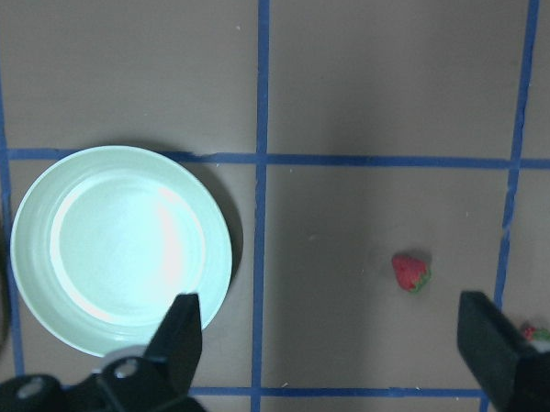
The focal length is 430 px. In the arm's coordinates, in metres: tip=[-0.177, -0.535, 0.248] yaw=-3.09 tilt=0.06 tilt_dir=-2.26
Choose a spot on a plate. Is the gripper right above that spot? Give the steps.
Plate: at (119, 232)
Where the gripper would land: (304, 193)
Gap right in the image ≈ -0.174 m
Gap up in the image ≈ -0.033 m
Image right, in the arm's axes = (cos(yaw), sin(yaw)) = (cos(-3.09), sin(-3.09)) = (-0.999, -0.052)
Image up, in the arm's axes = (-sin(yaw), cos(yaw)) = (0.052, -0.999)
Move = gap right × image right + gap up × image up = -0.174 × (-0.999, -0.052) + (-0.033) × (0.052, -0.999) = (0.172, 0.042) m
Target = tip + move = (-0.177, -0.535) + (0.172, 0.042) = (-0.005, -0.493) m
Distance to move = √(0.172² + 0.042²) = 0.177 m
Lined up (within 0.02 m)? 0.177 ≥ 0.02, so no
